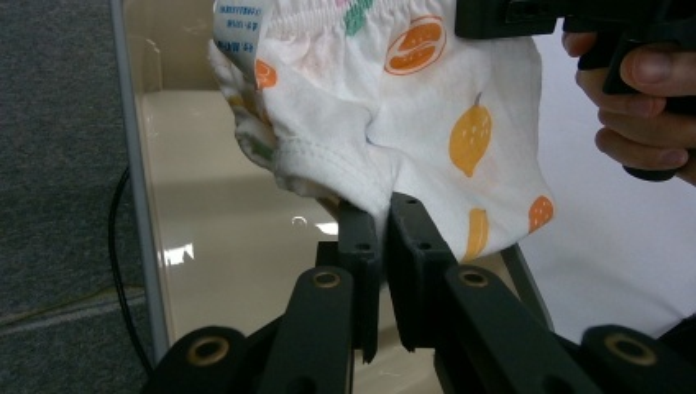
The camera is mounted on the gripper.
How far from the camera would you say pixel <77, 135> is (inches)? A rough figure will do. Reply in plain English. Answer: The camera is separated from pixel <77, 135> by 34 in.
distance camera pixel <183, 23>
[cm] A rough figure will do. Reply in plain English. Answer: Along the camera's viewing axis, pixel <183, 23> is 22 cm out.
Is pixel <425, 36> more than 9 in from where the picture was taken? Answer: no
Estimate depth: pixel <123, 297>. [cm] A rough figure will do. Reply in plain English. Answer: Seen from the camera, pixel <123, 297> lies at a depth of 76 cm.
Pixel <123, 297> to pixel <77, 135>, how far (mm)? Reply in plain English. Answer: A straight line from pixel <123, 297> to pixel <77, 135> would be 414 mm long.
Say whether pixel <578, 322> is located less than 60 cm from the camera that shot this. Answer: yes
